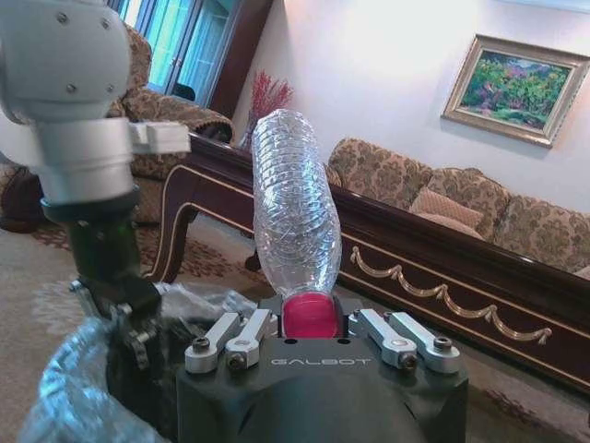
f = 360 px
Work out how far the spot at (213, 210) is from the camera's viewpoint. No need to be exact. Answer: 1.05 metres
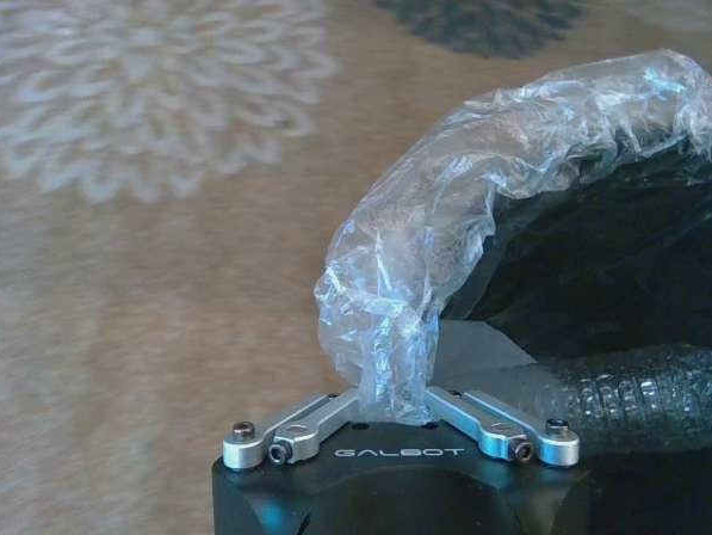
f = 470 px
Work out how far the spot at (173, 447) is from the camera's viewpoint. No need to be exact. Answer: 0.42 metres
